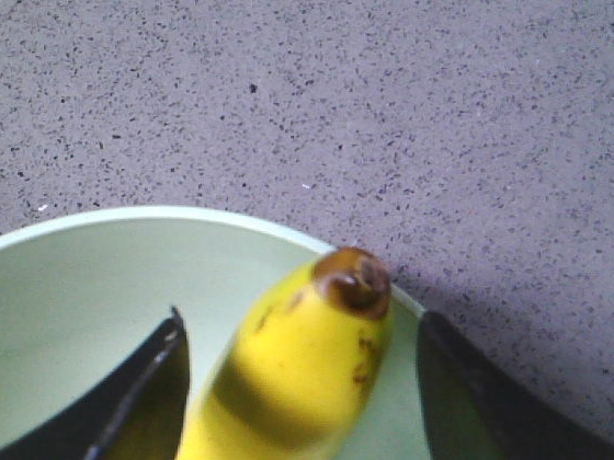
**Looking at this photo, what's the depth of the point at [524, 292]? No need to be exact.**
9 in

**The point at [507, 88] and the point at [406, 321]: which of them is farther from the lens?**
the point at [507, 88]

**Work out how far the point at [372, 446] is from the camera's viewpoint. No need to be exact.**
7 in

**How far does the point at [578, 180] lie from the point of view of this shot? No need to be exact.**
10 in

